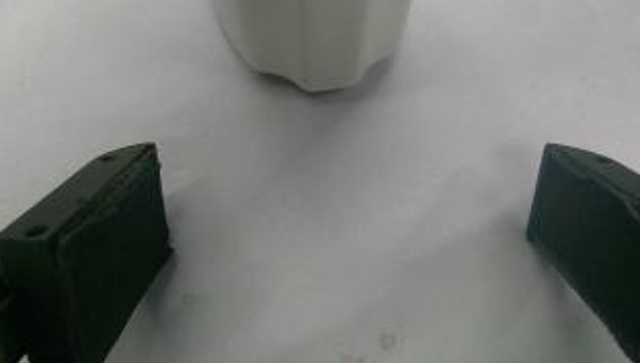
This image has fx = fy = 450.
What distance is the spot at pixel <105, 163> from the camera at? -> 8.3 cm
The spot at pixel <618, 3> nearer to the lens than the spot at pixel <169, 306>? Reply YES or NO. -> NO
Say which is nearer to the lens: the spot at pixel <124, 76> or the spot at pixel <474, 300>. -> The spot at pixel <474, 300>
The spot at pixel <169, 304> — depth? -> 9.6 cm
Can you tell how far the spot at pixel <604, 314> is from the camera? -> 7.6 cm
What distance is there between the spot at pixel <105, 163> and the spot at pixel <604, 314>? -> 9.3 cm
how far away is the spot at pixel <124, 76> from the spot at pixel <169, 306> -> 6.4 cm
